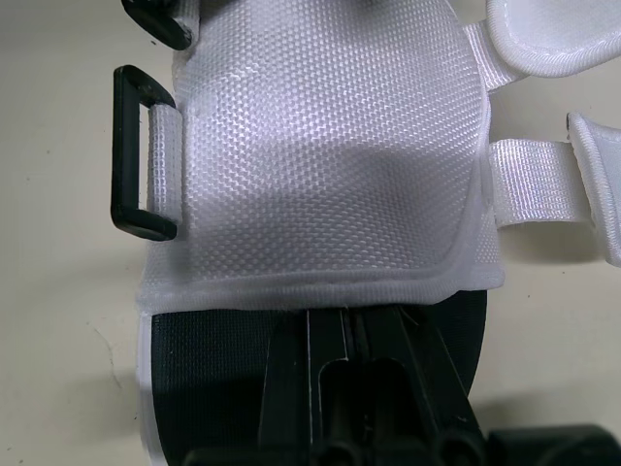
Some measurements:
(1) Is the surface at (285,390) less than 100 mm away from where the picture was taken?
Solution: yes
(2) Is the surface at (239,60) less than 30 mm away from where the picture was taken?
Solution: no
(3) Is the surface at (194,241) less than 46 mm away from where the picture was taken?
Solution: no
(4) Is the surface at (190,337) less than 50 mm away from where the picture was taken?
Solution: no
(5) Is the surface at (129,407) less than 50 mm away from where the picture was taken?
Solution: no
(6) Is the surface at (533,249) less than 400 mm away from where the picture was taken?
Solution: yes
